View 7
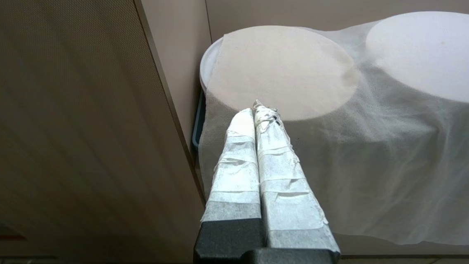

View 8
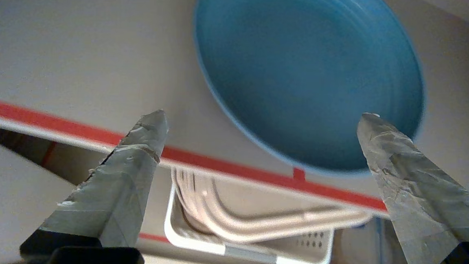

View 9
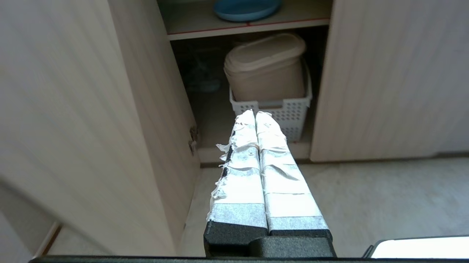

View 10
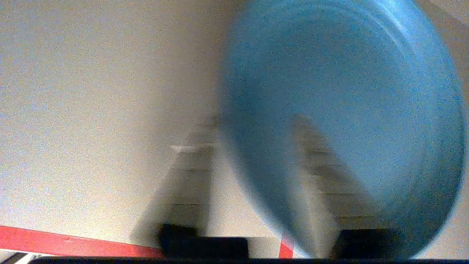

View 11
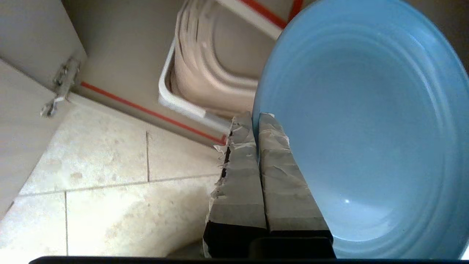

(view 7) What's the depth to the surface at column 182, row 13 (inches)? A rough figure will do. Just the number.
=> 13
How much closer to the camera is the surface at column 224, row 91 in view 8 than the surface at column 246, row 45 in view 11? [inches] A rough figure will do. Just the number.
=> 4
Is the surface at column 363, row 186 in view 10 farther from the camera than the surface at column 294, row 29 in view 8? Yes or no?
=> no
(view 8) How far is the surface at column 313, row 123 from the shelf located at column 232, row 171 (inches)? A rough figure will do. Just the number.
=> 3
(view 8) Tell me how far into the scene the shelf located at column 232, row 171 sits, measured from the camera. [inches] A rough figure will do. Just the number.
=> 7
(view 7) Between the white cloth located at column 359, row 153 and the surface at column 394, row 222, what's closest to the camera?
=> white cloth located at column 359, row 153
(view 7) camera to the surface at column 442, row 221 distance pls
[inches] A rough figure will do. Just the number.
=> 18
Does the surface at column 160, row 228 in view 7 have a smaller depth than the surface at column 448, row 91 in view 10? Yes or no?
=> no
